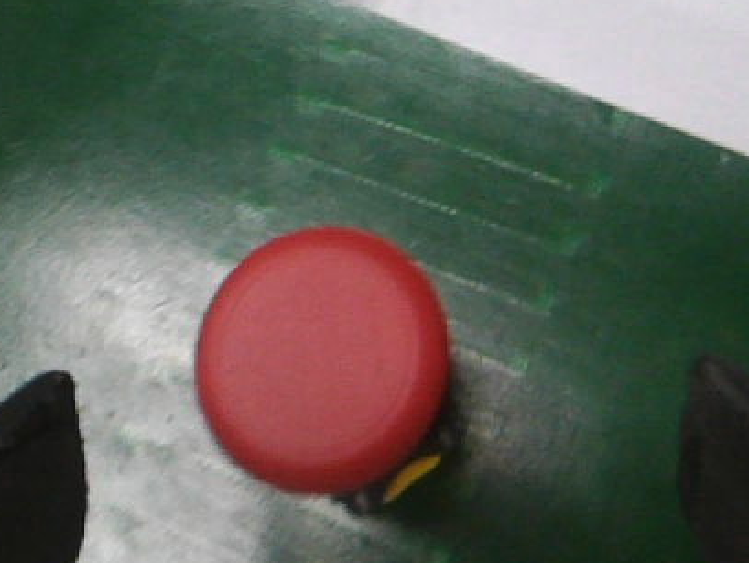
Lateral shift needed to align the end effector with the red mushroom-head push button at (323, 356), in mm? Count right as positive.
-11
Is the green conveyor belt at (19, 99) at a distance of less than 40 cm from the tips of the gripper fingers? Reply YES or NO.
YES
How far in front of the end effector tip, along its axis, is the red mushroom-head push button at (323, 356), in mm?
24
